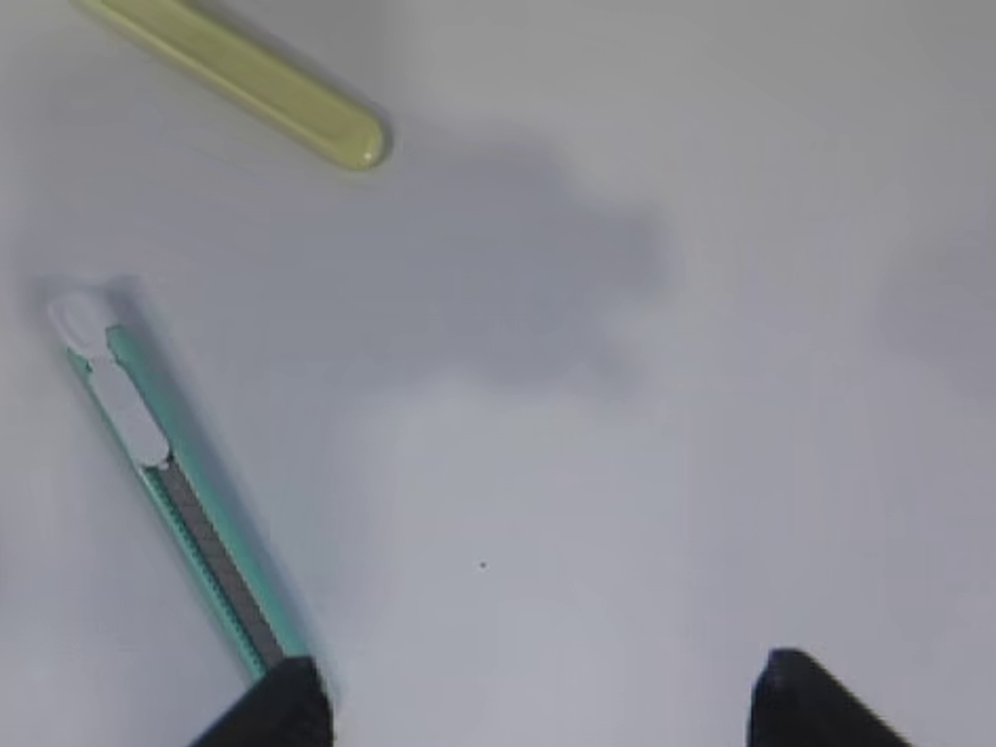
For the fingers to line up with the teal utility knife at column 133, row 399, the hand should shift 3.9 inches left.
Looking down the gripper's axis, the fingertips are behind the teal utility knife at column 133, row 399 by 5.9 inches.
